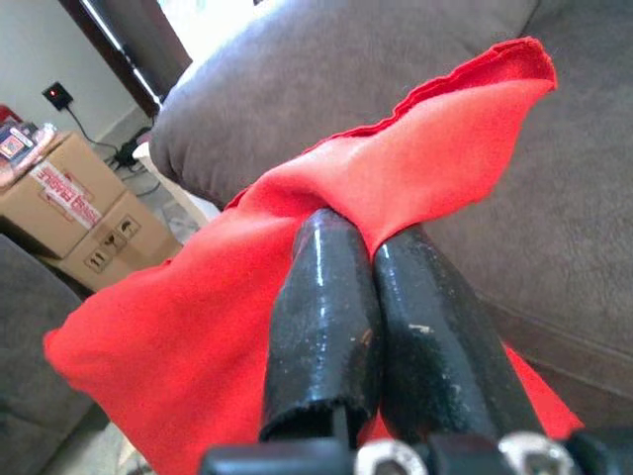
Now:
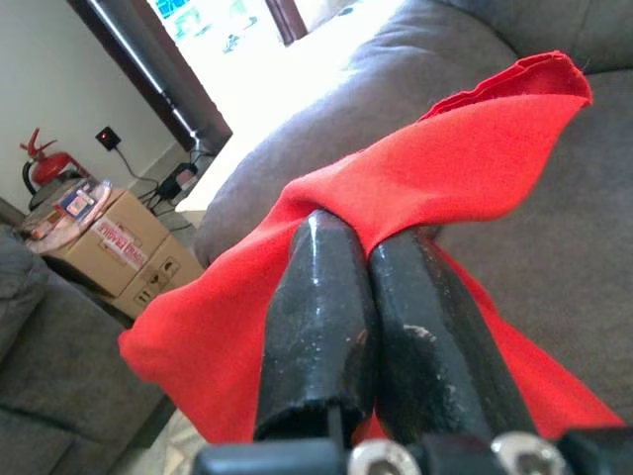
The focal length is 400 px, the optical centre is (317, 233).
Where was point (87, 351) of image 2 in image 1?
[21, 314]
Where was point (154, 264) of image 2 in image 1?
[109, 223]
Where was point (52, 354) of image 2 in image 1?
out of view
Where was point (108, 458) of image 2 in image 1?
[49, 443]
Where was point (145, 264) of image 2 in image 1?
[98, 222]
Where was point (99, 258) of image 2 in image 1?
[40, 211]
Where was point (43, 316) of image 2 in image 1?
out of view
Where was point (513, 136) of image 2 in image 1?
moved
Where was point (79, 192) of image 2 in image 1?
[13, 131]
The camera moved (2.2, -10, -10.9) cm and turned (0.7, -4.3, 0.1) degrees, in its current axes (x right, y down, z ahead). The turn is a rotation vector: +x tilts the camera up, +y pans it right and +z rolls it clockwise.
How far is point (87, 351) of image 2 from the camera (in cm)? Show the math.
In image 1: (21, 314)
Lens distortion: small
Corrected for the turn = (21, 314) rotated by (-0.7, 4.3, -0.1) degrees = (65, 315)
Disparity in y = 315 - 351 = -36 px
Pixels from centre = 315 - 233 = 82 px
Depth = (focal length * move down - pixels from centre * move ahead) / disparity = (400 * (-10) - 82 * (-10.9)) / (-36) = (-4000 - (-893.8)) / (-36) = -3106.2 / (-36) = 86.3 cm
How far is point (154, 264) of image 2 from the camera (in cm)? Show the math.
In image 1: (109, 223)
Lens distortion: small
Corrected for the turn = (109, 223) rotated by (-0.7, 4.3, -0.1) degrees = (146, 228)
Disparity in y = 228 - 264 = -36 px
Pixels from centre = 228 - 233 = -5 px
Depth = (focal length * move down - pixels from centre * move ahead) / disparity = (400 * (-10) - (-5) * (-10.9)) / (-36) = (-4000 - 54.5) / (-36) = -4054.5 / (-36) = 112.6 cm
